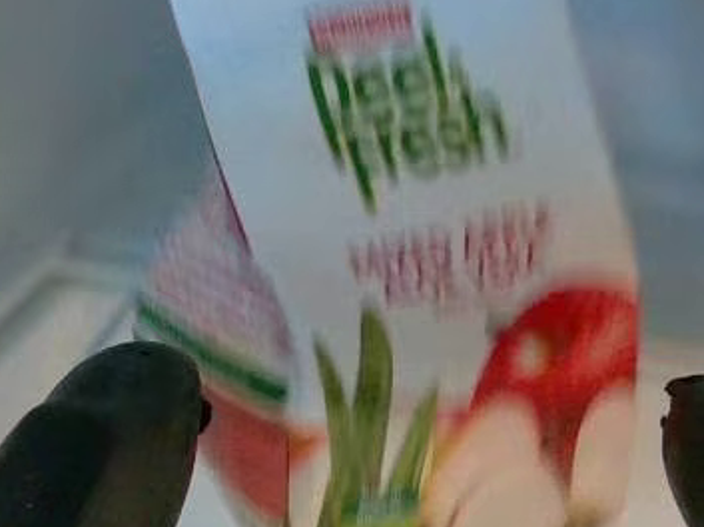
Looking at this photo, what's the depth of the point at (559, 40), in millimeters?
101 mm or so.
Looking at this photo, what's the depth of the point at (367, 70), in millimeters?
102 mm or so.
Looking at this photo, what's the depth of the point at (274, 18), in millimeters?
101 mm or so.
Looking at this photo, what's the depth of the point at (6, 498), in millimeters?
64 mm or so.
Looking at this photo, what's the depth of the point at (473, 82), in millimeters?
102 mm or so.
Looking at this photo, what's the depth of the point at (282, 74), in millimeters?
103 mm or so.
